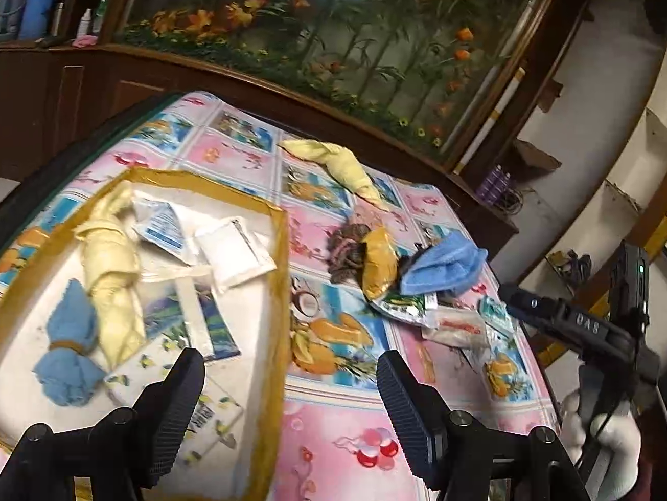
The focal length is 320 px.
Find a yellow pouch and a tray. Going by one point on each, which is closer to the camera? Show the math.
Yellow pouch: pixel (380, 261), depth ≈ 33.5 cm
Tray: pixel (278, 302), depth ≈ 24.3 cm
Compare the depths: 24.3 < 33.5
Closer: tray
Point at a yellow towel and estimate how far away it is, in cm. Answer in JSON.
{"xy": [339, 165], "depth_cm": 55.1}
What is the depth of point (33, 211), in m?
0.23
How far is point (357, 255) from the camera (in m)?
0.34
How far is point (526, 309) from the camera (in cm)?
20.9
